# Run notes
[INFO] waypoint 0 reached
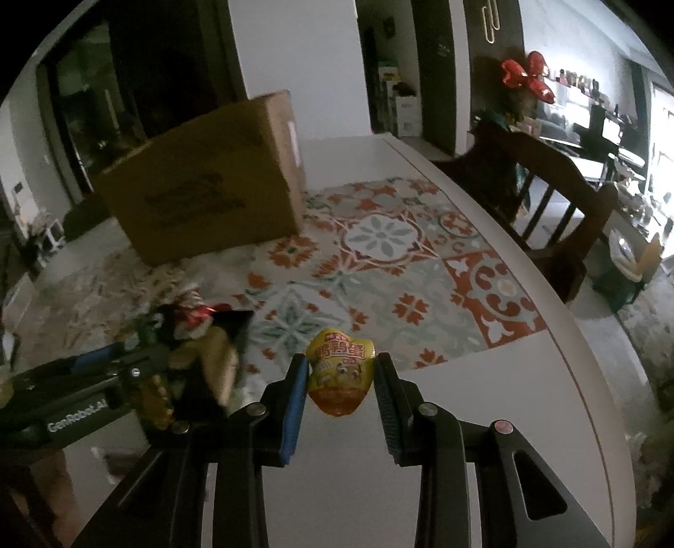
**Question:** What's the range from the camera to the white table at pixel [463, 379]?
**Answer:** About 145 mm.

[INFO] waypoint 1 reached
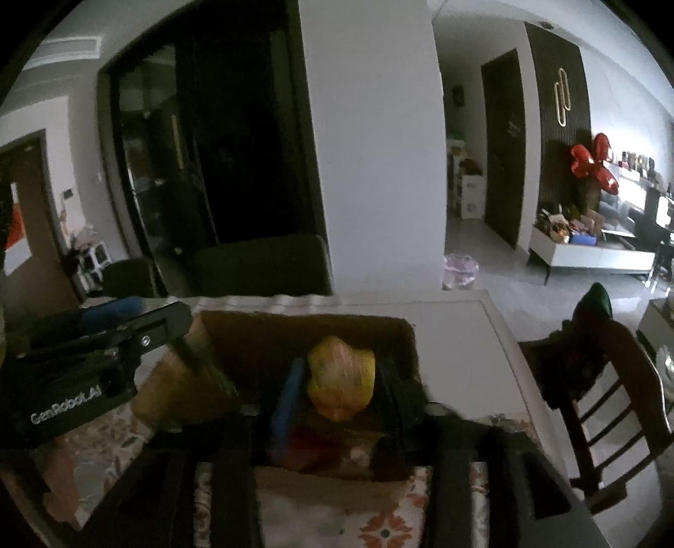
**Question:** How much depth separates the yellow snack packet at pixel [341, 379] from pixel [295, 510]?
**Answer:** It's 89 mm deeper.

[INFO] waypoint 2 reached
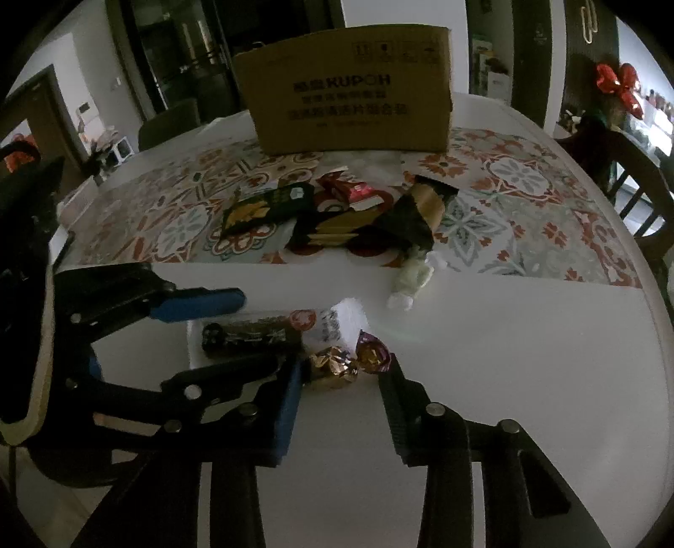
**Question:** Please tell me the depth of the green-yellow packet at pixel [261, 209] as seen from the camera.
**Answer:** Looks like 204 mm.

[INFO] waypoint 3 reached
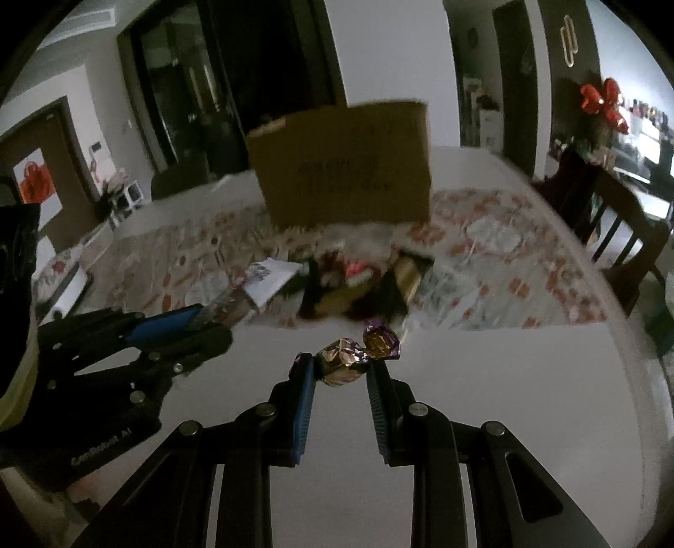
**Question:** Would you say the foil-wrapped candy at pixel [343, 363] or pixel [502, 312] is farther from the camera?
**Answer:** Pixel [502, 312] is further.

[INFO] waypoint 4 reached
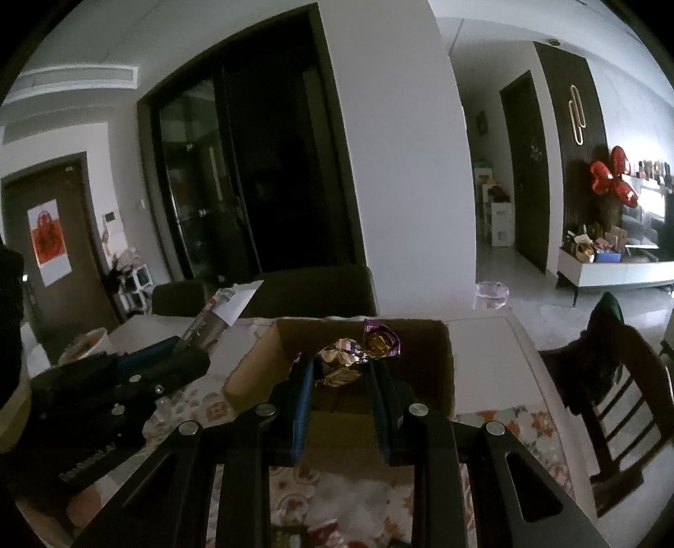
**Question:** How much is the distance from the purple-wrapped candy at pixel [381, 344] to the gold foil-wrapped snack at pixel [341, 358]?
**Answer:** About 27 mm apart.

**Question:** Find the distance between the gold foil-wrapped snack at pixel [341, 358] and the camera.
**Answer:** That's 113 mm.

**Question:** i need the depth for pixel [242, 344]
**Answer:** Roughly 599 mm.

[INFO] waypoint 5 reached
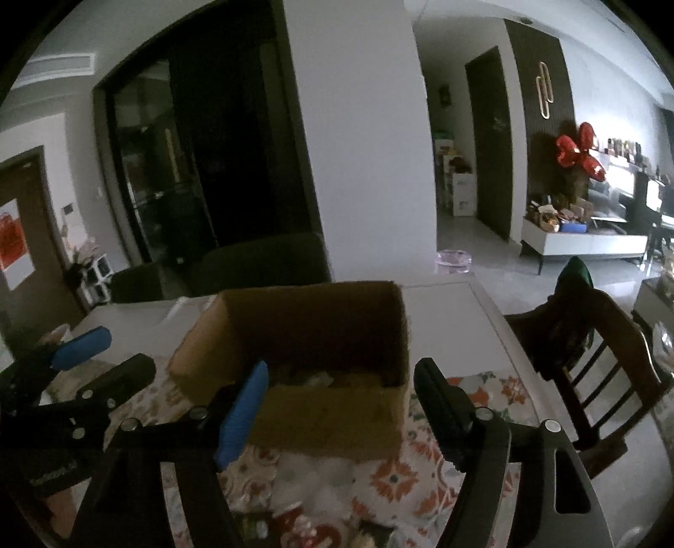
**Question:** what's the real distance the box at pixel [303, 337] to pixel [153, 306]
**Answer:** Approximately 632 mm.

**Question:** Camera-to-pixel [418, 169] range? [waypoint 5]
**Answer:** Roughly 1118 mm from the viewpoint.

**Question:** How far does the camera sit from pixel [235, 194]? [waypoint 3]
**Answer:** Estimated at 564 mm.

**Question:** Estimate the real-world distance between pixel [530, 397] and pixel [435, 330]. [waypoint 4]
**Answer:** I get 217 mm.

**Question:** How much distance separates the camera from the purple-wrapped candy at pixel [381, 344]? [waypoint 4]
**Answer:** Somewhere near 131 mm.

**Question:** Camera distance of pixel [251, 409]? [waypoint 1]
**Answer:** Maybe 81 mm.

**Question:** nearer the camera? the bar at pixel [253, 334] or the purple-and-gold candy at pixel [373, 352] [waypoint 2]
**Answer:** The purple-and-gold candy is closest.

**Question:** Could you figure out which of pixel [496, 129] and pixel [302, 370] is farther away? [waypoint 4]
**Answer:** Pixel [496, 129] is more distant.

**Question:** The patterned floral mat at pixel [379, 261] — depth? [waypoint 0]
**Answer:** Depth: 228 mm.

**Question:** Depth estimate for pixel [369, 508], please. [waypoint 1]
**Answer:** Depth: 165 mm.

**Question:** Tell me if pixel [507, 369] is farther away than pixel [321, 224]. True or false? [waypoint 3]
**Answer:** False

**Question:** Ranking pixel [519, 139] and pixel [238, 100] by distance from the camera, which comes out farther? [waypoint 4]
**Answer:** Farther: pixel [519, 139]

